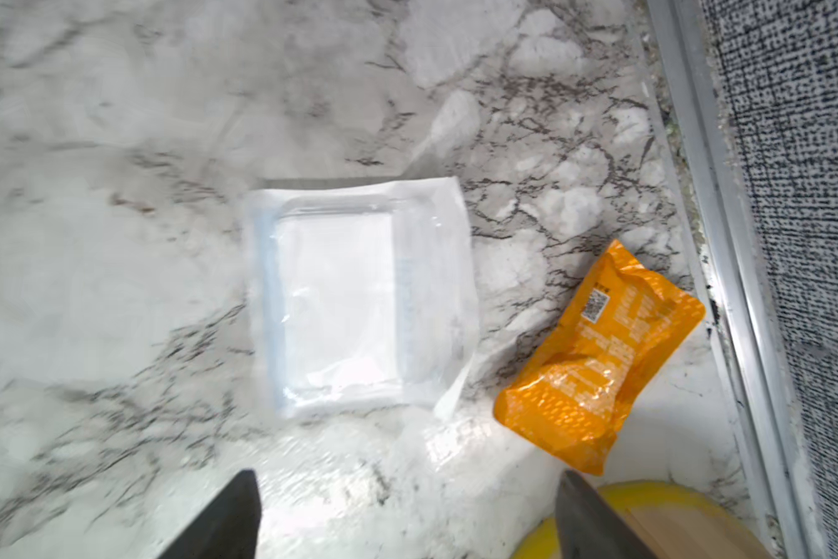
Let me know the depth of the orange packet.
A: 376 millimeters
B: 191 millimeters
B
The orange packet: how wide?
A: 27 millimeters
B: 51 millimeters
B
Check the length of the orange packet.
A: 96 millimeters
B: 148 millimeters
A
